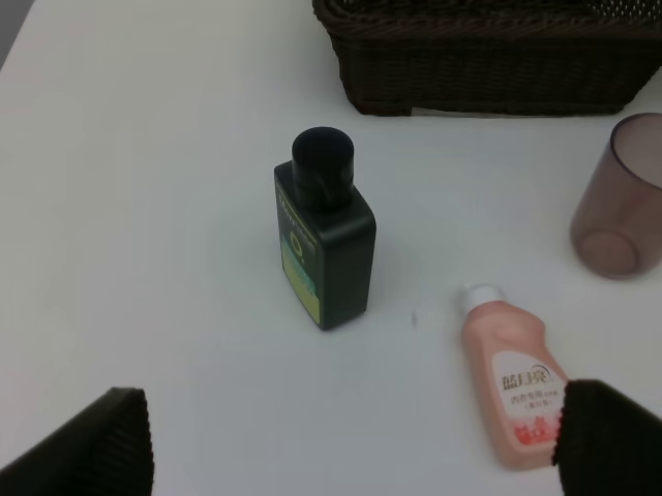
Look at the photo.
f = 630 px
The surface at 160,379 and the surface at 263,83 are 29.2 centimeters apart.
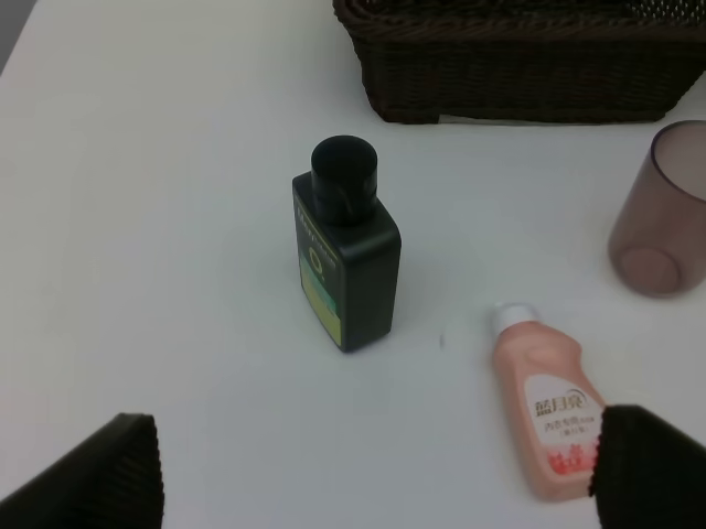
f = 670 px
The surface at 126,507 and the surface at 120,265 are 38.4 centimeters apart.
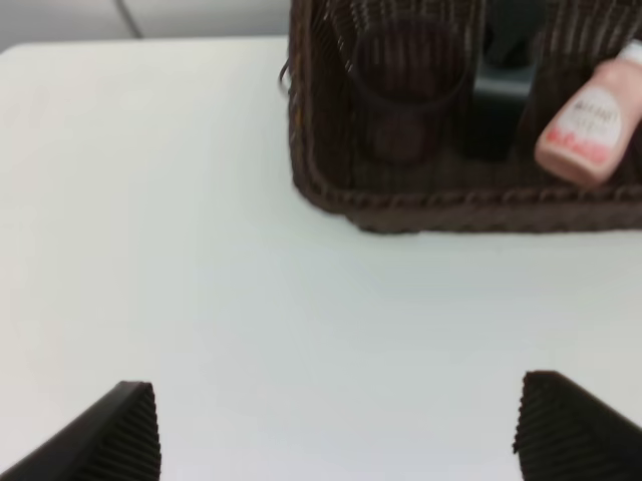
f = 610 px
The surface at 254,206 and the surface at 119,364 are 15.5 centimeters apart.
